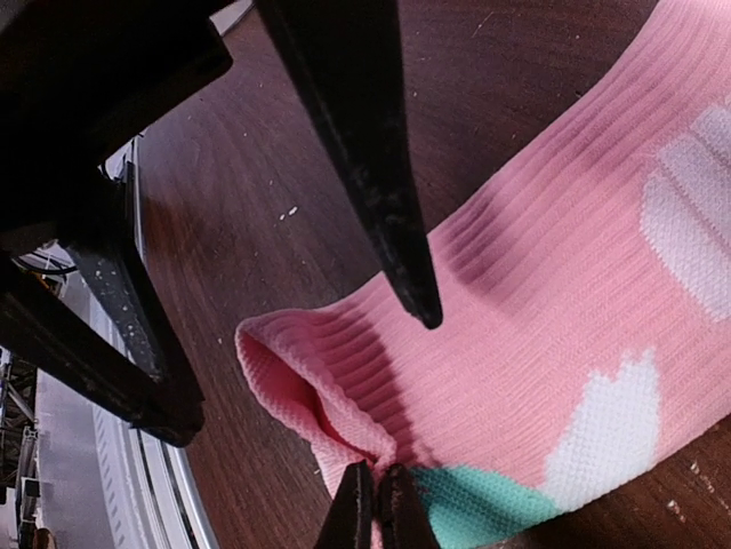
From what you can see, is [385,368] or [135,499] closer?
[385,368]

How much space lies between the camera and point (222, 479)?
14.2cm

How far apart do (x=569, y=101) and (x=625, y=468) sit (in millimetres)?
104

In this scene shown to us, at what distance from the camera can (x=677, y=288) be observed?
66 millimetres

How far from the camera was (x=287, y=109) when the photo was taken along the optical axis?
0.21 m

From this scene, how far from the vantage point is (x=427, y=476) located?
0.284ft

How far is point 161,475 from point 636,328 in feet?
0.73

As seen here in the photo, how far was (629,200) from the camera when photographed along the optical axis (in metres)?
0.08

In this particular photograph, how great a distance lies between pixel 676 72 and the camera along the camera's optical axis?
80mm

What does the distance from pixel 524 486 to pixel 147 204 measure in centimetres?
38.2

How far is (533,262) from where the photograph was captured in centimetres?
9.2

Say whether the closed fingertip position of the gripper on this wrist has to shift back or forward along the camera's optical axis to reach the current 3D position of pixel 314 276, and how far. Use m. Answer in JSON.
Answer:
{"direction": "forward", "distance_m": 0.054}

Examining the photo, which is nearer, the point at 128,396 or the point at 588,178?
the point at 128,396

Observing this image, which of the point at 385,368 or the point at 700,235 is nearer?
the point at 700,235

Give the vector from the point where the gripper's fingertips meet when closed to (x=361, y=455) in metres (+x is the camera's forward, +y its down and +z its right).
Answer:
(0.002, -0.007, -0.004)

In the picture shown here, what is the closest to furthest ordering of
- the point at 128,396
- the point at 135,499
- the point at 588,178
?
the point at 128,396
the point at 588,178
the point at 135,499

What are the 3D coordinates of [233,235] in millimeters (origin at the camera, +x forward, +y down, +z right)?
(197, -20, -73)

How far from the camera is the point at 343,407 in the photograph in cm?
9.7

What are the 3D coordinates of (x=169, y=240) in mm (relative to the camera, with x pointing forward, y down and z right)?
(257, -23, -147)

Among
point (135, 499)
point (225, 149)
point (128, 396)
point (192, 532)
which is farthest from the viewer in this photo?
point (225, 149)

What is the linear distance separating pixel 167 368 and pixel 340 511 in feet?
0.16

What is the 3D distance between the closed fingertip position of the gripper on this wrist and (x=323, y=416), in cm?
2.3

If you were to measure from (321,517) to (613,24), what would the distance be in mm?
196

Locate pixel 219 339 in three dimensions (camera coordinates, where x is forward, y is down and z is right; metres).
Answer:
(0.173, 0.032, -0.072)

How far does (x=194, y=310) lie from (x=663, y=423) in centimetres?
21.0

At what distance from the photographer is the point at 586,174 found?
89 millimetres

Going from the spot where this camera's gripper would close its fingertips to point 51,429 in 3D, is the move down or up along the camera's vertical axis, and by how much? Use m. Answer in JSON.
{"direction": "down", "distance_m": 0.170}
